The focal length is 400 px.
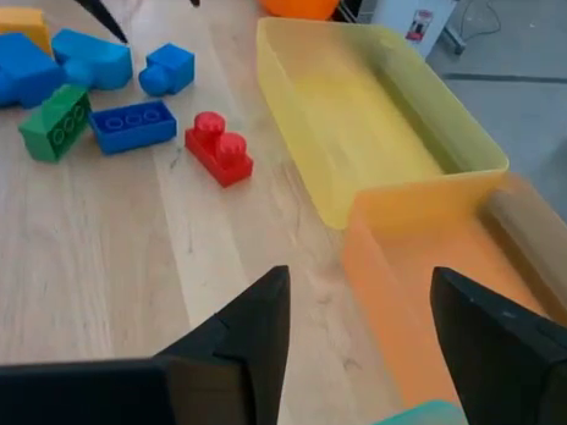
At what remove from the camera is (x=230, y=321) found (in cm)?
7.4

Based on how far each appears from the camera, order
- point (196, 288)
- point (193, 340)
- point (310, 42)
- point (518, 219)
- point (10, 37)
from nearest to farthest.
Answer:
1. point (193, 340)
2. point (196, 288)
3. point (518, 219)
4. point (10, 37)
5. point (310, 42)

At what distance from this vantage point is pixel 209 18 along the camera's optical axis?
1.734 feet

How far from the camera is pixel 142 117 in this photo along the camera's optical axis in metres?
0.37

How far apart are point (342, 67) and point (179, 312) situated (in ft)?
1.18

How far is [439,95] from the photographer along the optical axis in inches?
16.44

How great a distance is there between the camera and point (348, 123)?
0.45m

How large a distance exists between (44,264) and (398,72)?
415 mm

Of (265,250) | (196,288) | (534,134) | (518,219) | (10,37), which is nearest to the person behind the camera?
(196,288)

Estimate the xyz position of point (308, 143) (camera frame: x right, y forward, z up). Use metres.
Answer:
(0.022, 0.342, 0.060)

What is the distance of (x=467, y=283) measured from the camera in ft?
0.29

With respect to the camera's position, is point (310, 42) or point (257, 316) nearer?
point (257, 316)

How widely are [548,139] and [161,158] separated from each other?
2.35 meters

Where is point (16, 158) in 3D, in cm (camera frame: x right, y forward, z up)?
(-20.8, 33.3, 4.3)

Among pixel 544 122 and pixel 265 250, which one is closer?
pixel 265 250

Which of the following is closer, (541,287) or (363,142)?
(541,287)

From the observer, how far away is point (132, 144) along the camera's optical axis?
355 mm

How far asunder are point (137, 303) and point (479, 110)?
89.84 inches

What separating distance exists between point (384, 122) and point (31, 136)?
0.34 metres

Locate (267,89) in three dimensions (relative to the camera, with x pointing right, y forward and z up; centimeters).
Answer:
(-1.6, 42.7, 13.1)

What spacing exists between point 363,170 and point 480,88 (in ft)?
7.48

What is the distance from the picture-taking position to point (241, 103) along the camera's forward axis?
43.1cm

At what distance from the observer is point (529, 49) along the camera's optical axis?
2823 millimetres
